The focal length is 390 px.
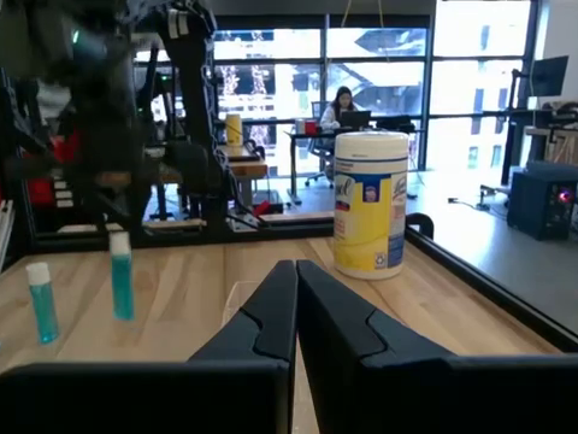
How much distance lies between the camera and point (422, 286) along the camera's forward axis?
57.0 cm

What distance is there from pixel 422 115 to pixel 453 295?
15.469ft

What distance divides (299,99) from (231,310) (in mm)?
4372

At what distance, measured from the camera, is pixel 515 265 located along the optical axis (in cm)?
264.3

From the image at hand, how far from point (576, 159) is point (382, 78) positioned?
2169mm

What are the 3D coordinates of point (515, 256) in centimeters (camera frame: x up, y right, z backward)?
(-27.0, 156.2, -279.9)

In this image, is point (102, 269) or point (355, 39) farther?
point (355, 39)

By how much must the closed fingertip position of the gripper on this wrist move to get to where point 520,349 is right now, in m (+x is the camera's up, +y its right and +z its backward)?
(-0.122, 0.240, -0.318)

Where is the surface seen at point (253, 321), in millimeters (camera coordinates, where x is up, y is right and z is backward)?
(-19, -6, -70)

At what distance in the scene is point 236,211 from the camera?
0.788 m

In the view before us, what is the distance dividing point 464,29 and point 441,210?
2.326m

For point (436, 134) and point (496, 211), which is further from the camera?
point (436, 134)

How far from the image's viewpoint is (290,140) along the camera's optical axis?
4195 millimetres

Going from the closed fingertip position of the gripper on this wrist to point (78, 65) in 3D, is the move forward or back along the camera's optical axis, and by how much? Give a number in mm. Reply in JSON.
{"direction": "forward", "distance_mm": 180}

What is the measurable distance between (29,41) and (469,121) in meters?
5.268

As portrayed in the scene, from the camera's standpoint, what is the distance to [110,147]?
34.5 cm

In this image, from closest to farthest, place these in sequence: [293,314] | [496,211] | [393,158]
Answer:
1. [293,314]
2. [393,158]
3. [496,211]

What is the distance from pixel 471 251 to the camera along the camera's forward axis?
290.2cm

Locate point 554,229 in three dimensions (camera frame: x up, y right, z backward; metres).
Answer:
(-0.096, 2.009, -3.086)

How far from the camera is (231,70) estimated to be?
4435 mm

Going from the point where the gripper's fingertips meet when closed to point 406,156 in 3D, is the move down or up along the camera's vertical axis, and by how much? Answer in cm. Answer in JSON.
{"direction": "up", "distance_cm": 10.4}

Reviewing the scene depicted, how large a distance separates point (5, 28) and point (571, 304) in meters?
2.626

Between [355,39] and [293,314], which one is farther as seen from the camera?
[355,39]

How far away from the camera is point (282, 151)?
455.8 cm

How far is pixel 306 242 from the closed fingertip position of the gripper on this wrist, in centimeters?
63.8

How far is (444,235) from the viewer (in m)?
3.224

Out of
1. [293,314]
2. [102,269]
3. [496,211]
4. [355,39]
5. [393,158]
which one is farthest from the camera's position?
[355,39]
